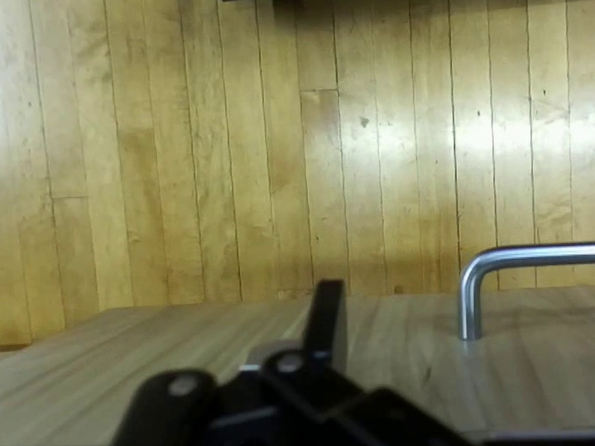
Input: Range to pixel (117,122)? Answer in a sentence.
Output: Measured from the camera, pixel (117,122) is 99.9 cm away.
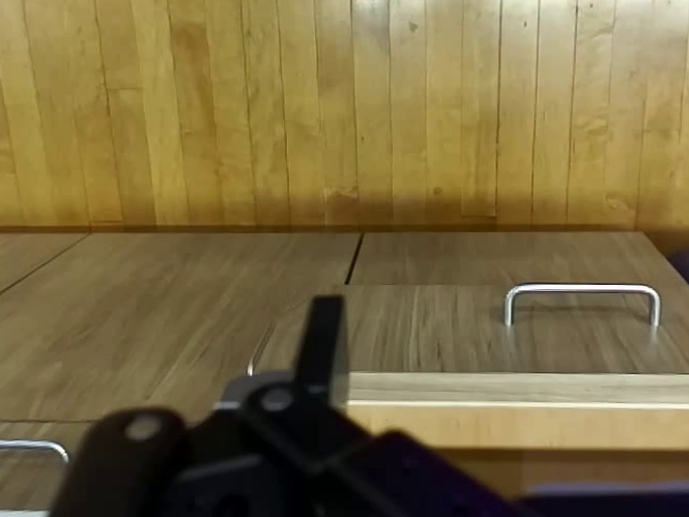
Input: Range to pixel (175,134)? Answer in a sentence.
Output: Measured from the camera, pixel (175,134) is 127.2 cm away.
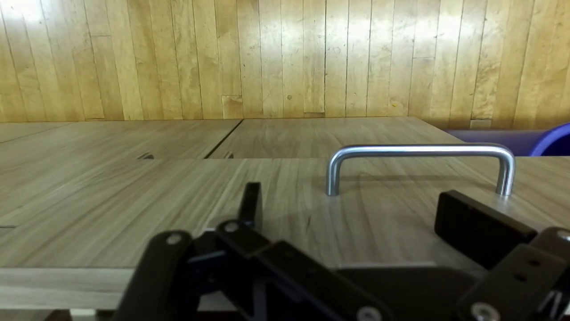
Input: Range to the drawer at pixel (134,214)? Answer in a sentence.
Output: Measured from the camera, the drawer at pixel (134,214) is 17.7 cm away.
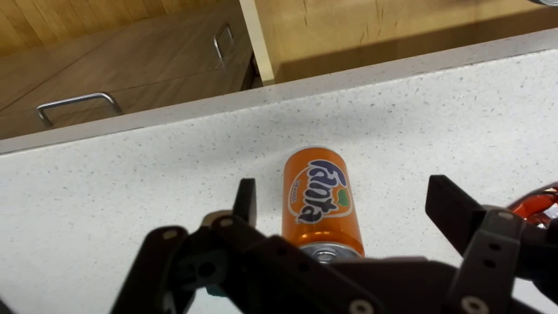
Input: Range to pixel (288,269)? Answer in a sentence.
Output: Measured from the camera, pixel (288,269) is 8.2 cm away.
